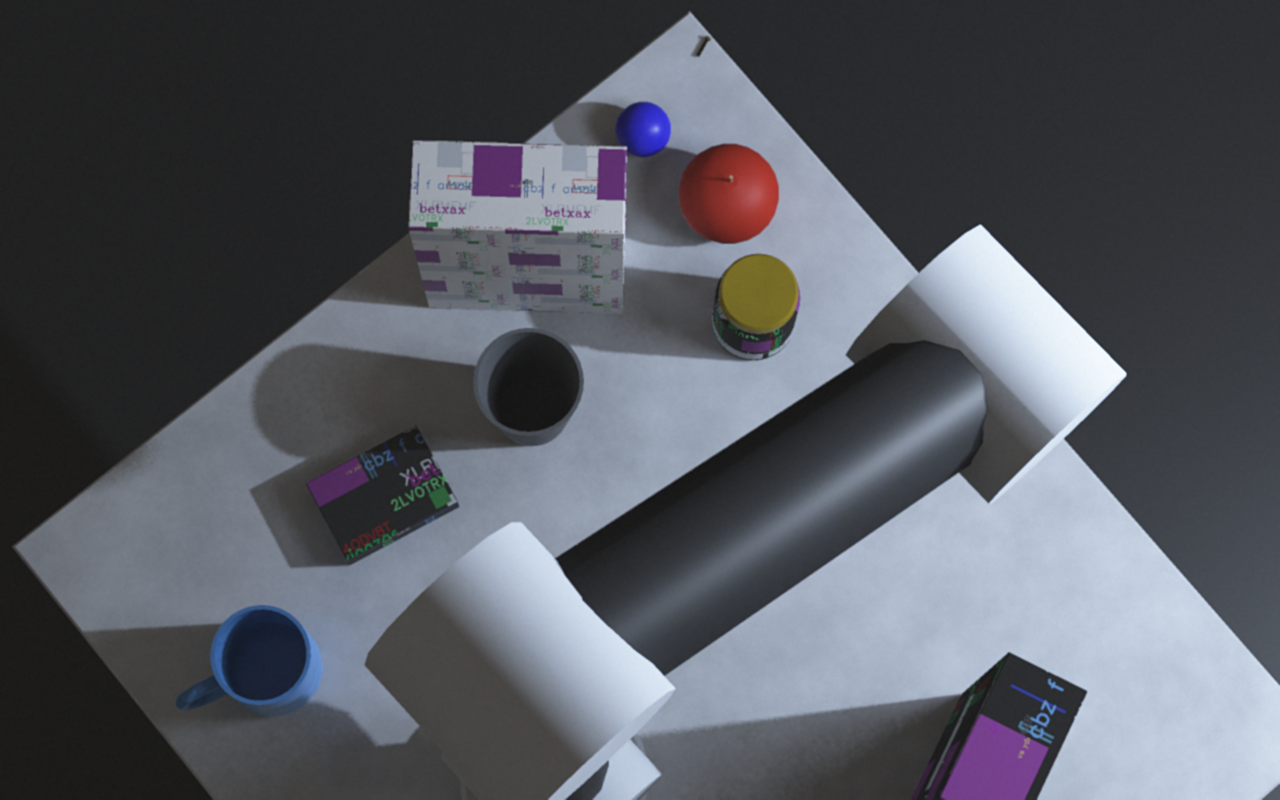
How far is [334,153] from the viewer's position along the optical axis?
3014 mm

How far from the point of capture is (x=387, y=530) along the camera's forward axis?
7.045 ft

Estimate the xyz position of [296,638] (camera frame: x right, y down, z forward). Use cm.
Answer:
(-25.6, 17.7, 215.4)

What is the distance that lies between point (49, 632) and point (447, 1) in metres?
0.774

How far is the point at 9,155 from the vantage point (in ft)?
9.877

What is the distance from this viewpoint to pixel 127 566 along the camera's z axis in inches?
85.34

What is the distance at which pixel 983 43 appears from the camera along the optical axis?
3.046 meters

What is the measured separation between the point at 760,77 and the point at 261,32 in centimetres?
52.6

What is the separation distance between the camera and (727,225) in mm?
2167

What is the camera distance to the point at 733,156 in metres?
2.169

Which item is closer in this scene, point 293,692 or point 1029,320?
point 1029,320

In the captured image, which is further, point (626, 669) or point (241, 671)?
point (241, 671)

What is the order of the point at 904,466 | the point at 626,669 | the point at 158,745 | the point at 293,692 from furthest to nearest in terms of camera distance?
the point at 158,745 → the point at 293,692 → the point at 904,466 → the point at 626,669

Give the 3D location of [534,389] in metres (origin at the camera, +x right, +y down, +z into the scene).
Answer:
(-0.080, -0.008, 2.194)

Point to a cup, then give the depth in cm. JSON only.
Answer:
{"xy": [529, 385], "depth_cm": 219.5}

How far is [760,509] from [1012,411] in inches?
6.40

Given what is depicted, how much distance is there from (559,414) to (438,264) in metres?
0.177

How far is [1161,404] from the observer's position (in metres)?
2.968
